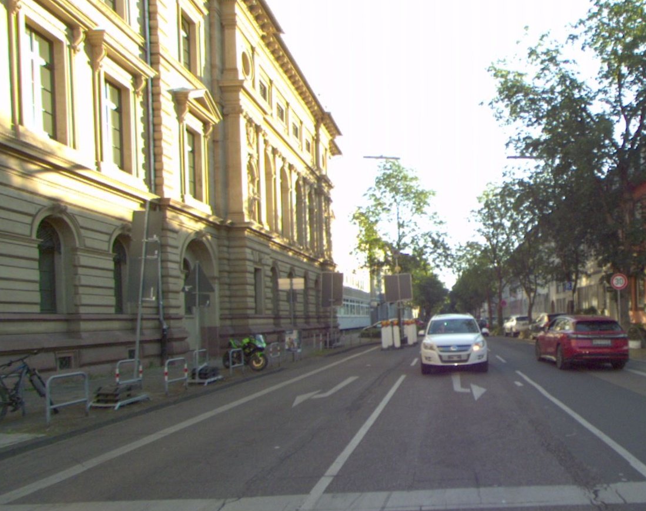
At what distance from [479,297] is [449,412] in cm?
5846

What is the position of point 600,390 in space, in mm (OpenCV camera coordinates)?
(5959, 2847, 10256)

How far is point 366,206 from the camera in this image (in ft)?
148

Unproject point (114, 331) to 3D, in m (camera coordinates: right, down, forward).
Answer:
(-5.92, 2.40, 17.73)

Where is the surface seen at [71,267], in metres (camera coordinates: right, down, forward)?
(-6.47, 0.47, 16.55)

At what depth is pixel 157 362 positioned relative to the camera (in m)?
19.5

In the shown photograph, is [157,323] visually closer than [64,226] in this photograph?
No

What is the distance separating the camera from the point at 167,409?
11252 millimetres

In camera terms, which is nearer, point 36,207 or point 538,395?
point 538,395

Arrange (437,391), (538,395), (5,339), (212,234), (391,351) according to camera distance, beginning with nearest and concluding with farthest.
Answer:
(538,395) < (437,391) < (5,339) < (212,234) < (391,351)

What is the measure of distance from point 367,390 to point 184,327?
10.6 m

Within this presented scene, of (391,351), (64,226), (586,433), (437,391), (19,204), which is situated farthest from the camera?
(391,351)

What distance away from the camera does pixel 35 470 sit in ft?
24.0

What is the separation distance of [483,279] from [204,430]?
160 feet

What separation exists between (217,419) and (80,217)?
9.20m

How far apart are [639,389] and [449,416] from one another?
16.2 ft

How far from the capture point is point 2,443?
852 centimetres

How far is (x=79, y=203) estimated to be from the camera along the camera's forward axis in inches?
664

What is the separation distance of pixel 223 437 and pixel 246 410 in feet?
8.10

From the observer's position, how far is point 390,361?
20181 mm

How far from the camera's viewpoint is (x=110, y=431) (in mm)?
9492

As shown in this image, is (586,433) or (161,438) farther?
(161,438)

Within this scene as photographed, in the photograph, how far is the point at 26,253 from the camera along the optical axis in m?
14.9
